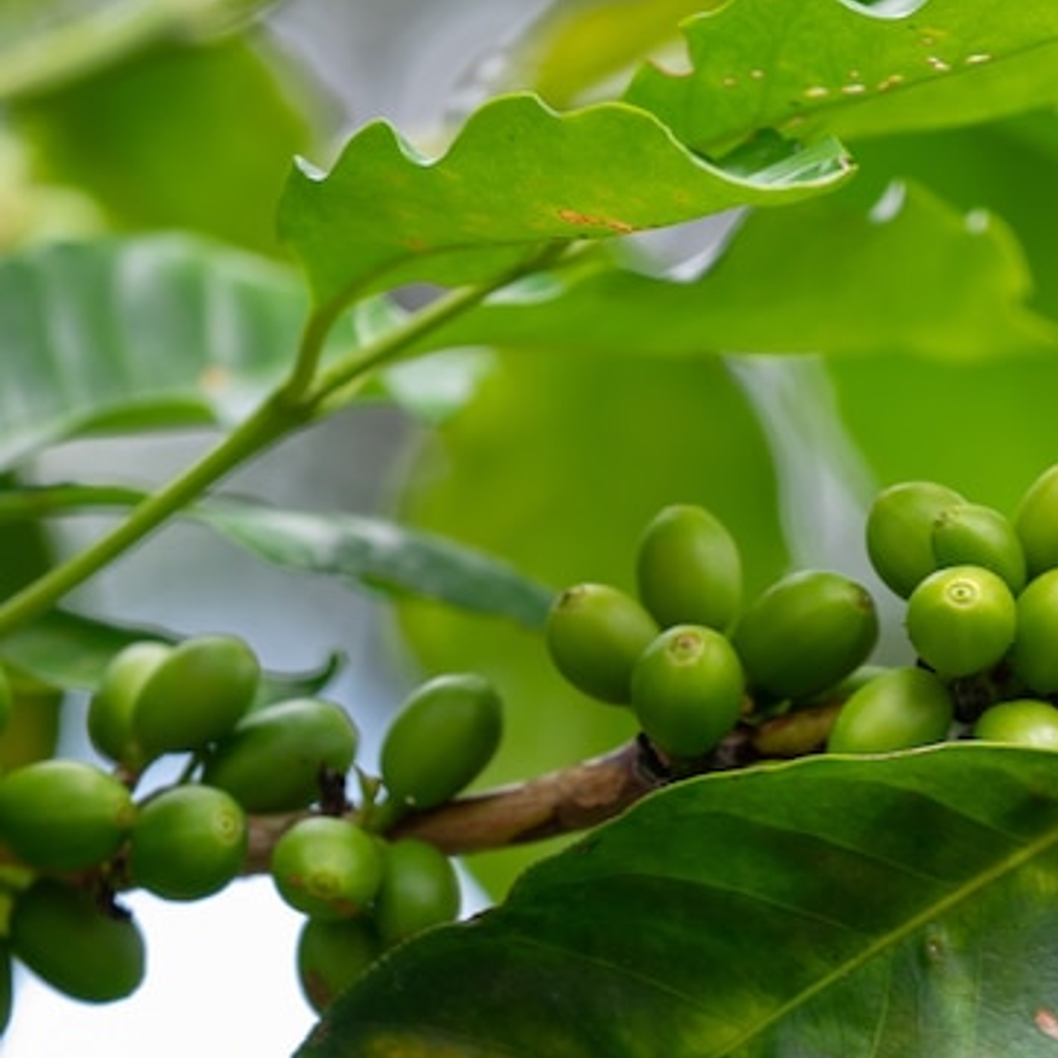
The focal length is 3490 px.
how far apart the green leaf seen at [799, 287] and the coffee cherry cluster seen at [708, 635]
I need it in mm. 72 millimetres
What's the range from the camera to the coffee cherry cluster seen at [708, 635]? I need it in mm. 331 millimetres
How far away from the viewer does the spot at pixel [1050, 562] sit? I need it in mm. 333 millimetres
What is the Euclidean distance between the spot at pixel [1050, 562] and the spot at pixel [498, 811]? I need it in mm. 60 millimetres
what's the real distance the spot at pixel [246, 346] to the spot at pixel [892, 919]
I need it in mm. 187 millimetres
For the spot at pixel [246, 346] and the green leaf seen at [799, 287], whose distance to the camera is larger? the spot at pixel [246, 346]
